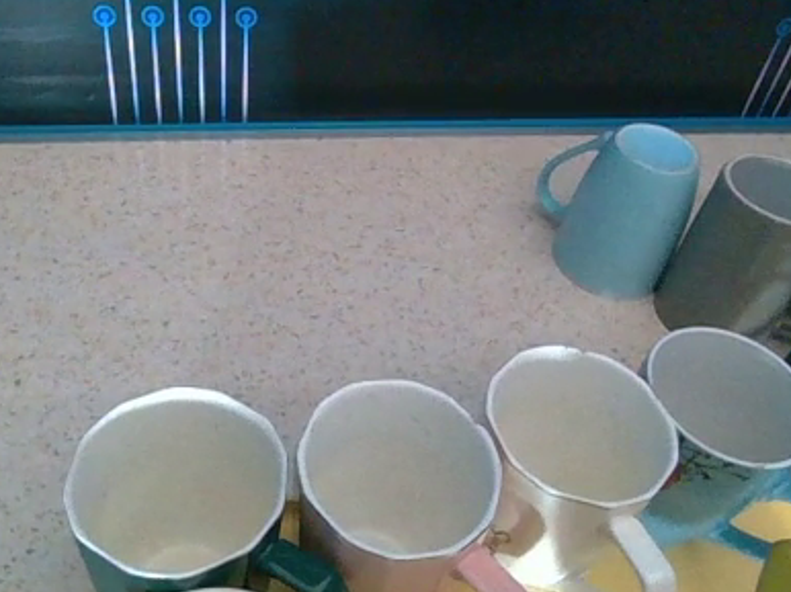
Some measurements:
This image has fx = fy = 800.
Operator: Rotating the image by a full turn, which half holds the dark green mug, left or right?
Robot: left
Operator: Suppose a grasp at the current spot misses the dark green mug. Seen from the camera, which side of the empty grasp is the dark green mug on, right or left?
Robot: left
